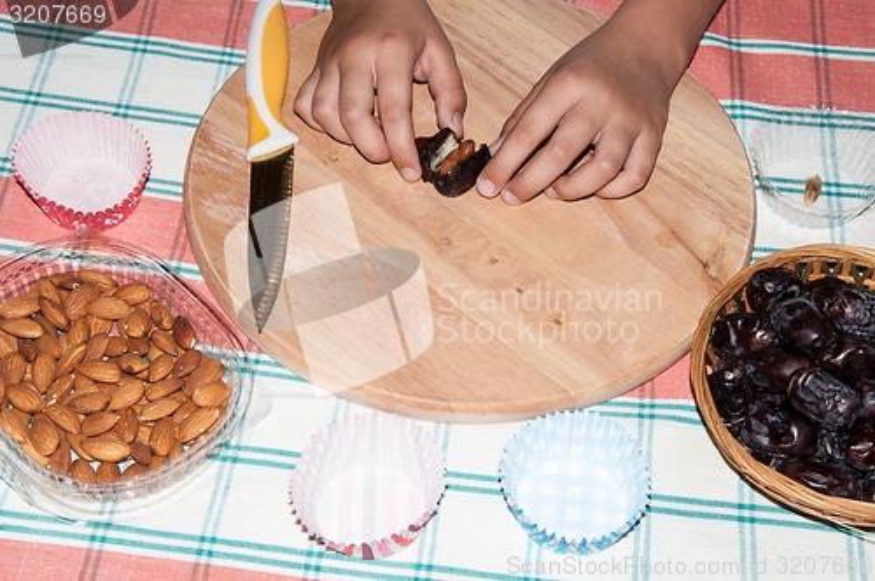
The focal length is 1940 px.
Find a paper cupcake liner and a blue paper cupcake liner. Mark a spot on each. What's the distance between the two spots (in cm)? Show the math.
Paper cupcake liner: pixel (368, 485), depth ≈ 87.0 cm
Blue paper cupcake liner: pixel (574, 482), depth ≈ 87.2 cm
Gap in the image plane ≈ 9.3 cm
Depth gap = 87.2 − 87.0 = 0.2 cm
Distance = √(gap in the image plane² + depth gap²) = √(9.3² + 0.2²) = 9.3 cm
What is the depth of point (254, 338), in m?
0.90
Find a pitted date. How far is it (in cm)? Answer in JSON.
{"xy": [823, 398], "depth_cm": 81.8}
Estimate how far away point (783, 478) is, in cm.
81.4
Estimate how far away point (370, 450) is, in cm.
87.5
